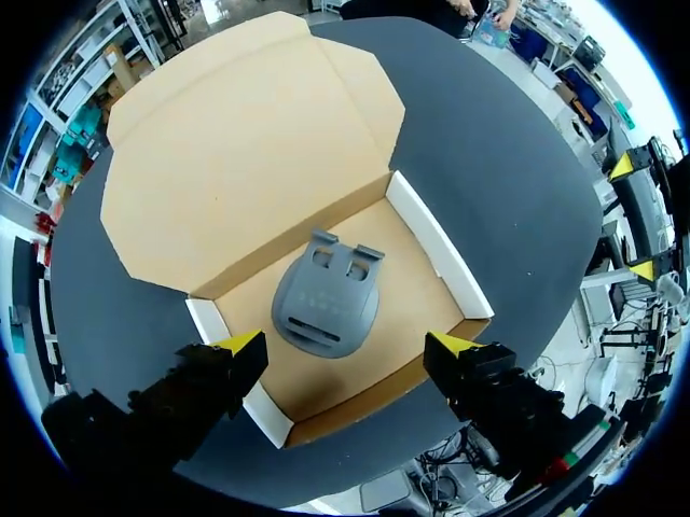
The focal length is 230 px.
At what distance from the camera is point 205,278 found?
0.477 feet

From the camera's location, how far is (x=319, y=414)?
15.8cm

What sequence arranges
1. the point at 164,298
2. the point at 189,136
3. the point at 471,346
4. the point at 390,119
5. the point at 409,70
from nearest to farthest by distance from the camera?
the point at 471,346 < the point at 189,136 < the point at 390,119 < the point at 164,298 < the point at 409,70

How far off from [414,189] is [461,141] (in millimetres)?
103

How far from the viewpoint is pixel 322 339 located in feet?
0.515

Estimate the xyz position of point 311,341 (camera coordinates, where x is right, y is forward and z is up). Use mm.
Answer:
(-29, 170, -71)

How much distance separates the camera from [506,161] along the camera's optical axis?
0.222 metres

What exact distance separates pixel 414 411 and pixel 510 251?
186mm

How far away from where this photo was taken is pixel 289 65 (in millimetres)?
122

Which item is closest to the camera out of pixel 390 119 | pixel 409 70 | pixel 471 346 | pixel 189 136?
pixel 471 346

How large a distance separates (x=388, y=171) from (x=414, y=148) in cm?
8.0

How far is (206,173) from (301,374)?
16.9 cm

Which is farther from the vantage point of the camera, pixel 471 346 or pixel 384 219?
pixel 384 219

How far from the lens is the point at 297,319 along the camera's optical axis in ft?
0.518

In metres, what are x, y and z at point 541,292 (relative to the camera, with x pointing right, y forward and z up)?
(0.223, 0.187, -0.045)

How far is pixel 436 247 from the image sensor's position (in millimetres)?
169

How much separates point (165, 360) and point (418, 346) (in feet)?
0.835

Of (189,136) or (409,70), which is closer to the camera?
(189,136)

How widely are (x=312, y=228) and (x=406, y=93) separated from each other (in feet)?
0.755

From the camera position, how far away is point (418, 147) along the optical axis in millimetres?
219

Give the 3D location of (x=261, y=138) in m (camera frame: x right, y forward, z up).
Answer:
(-0.058, 0.132, 0.077)

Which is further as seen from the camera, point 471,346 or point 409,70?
point 409,70

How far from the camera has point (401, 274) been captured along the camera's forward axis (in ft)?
0.614
